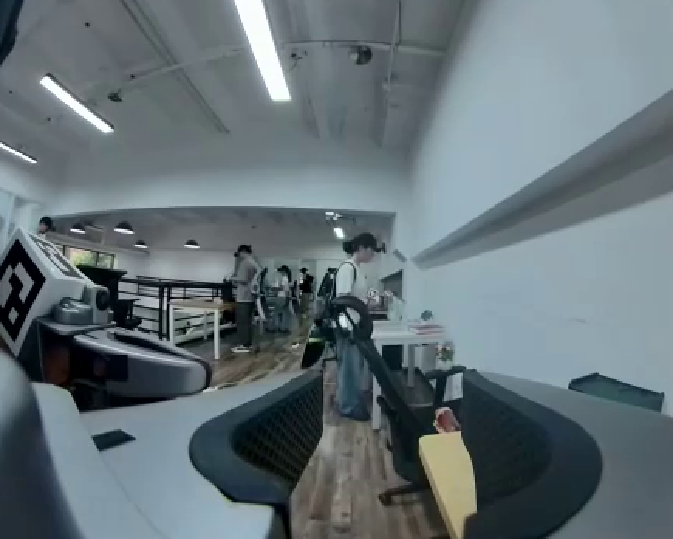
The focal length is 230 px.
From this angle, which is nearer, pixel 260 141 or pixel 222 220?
pixel 260 141

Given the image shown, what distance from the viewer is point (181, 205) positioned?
3063 mm

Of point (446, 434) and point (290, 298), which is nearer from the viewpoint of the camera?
point (446, 434)

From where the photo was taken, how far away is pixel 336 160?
286.6 cm

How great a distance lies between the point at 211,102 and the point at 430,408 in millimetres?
3747

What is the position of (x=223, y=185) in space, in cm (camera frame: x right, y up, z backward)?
(-152.7, 107.7, -301.2)

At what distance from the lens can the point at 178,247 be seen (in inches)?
202.32

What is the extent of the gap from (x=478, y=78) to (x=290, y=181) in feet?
7.855

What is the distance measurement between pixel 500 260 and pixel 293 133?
3020 mm

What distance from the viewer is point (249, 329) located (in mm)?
3221

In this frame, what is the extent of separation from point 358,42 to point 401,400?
7.634 feet

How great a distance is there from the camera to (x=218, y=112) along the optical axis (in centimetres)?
269.7

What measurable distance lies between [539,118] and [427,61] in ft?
5.280

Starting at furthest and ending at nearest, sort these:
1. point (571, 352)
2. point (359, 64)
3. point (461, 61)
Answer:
point (359, 64) > point (461, 61) > point (571, 352)

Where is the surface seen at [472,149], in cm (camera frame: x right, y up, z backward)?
(72.5, 67.3, -105.7)

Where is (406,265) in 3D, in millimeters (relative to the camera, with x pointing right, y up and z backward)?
(810, 41, -2680)

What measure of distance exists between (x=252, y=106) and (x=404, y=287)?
2.904 metres

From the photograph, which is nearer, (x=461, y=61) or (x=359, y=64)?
(x=461, y=61)

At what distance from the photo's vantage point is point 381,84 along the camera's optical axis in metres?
1.951

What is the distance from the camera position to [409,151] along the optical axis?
2765 mm

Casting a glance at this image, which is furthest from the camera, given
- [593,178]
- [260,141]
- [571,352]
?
[260,141]

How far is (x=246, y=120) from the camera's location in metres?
2.854

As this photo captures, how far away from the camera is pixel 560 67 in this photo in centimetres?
37.2
